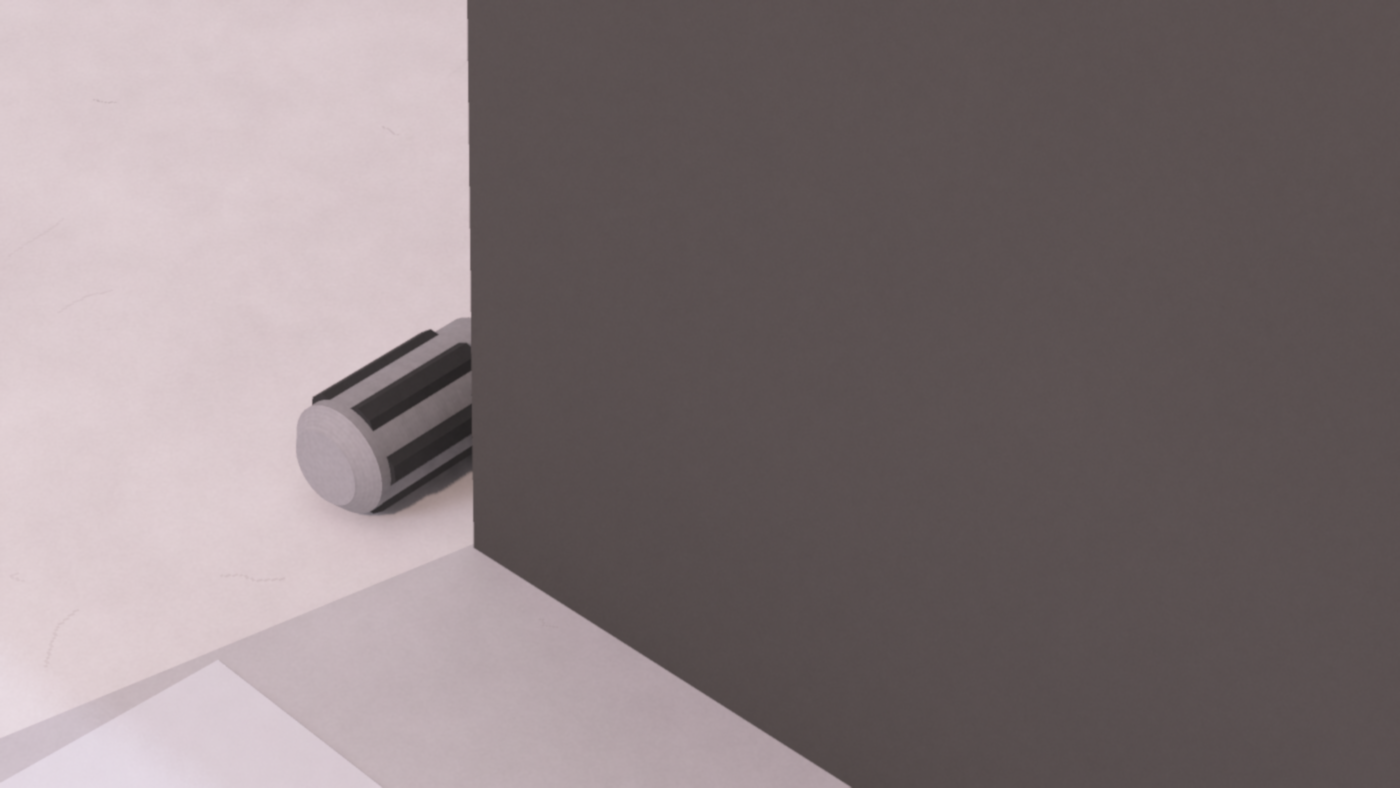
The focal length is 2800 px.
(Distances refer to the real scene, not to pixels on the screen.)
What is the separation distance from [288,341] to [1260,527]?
21.8 cm

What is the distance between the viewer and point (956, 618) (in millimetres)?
374

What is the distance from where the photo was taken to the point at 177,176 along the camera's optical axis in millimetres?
539

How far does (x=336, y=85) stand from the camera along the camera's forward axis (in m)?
0.570

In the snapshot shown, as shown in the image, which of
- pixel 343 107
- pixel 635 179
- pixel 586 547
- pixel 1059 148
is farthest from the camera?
pixel 343 107

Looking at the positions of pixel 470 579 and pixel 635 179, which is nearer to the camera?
pixel 635 179

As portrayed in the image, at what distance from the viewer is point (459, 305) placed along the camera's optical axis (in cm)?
50.7

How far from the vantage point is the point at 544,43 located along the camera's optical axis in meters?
0.382

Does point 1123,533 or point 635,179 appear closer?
point 1123,533

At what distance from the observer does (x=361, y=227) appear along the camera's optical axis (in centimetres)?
52.7

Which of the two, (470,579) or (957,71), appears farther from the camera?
(470,579)

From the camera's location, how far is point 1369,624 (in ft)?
1.064

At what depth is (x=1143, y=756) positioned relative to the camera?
14.17 inches

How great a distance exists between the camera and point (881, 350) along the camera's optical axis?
361 mm

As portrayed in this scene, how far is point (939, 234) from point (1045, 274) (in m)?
0.016

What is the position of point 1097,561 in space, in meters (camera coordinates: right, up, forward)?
(0.050, -0.021, 0.351)

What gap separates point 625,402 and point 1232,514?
0.340ft

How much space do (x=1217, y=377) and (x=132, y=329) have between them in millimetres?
236

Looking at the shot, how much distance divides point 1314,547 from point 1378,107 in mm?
57

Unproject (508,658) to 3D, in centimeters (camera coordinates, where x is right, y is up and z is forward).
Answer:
(-2.9, -4.0, 42.5)

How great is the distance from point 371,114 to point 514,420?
0.154 metres

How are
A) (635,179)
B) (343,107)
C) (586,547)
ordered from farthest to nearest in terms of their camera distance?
(343,107), (586,547), (635,179)

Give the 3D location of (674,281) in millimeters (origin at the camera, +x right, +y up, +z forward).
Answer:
(-4, 15, 384)
